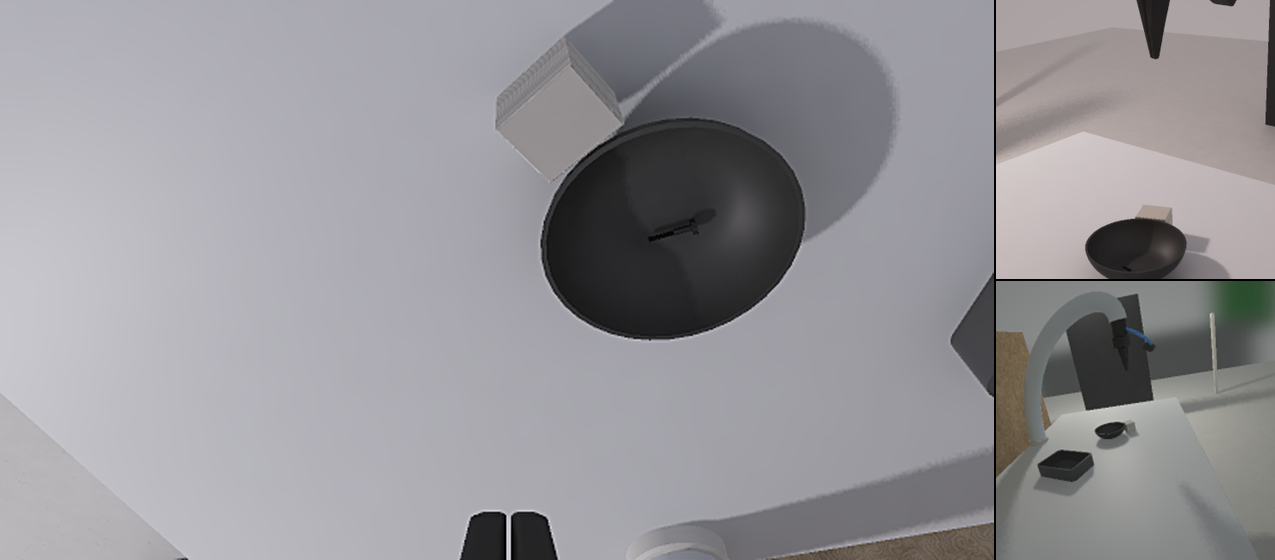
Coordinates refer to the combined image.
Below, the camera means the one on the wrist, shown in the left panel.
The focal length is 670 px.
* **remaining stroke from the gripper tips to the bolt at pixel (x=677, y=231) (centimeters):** 26.3
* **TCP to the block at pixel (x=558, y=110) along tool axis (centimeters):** 23.0
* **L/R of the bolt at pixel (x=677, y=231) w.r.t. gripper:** right
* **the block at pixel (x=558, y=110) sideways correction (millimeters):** right: 24
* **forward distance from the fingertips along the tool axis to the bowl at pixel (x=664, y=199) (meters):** 0.269
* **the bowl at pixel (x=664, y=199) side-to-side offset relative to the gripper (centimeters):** right: 9.2
